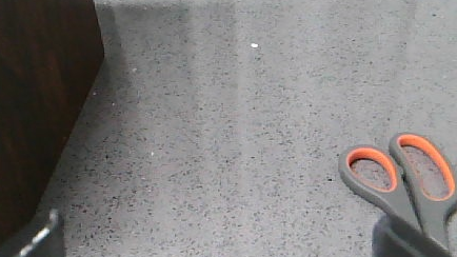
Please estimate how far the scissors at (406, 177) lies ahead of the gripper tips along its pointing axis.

Approximately 8.7 in.

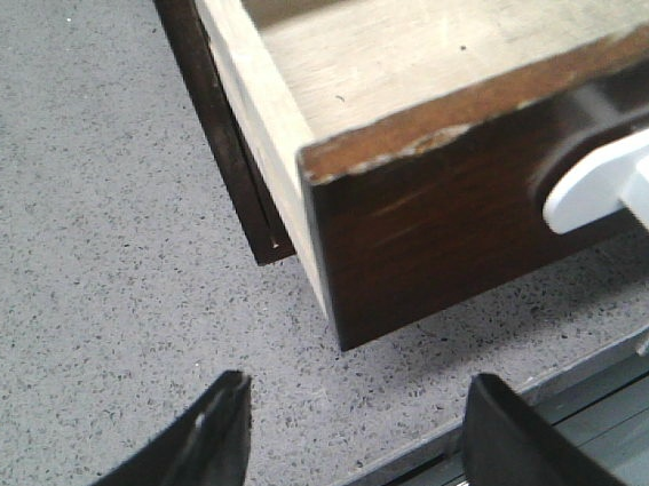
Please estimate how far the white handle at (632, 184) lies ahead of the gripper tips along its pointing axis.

Approximately 1.4 in.

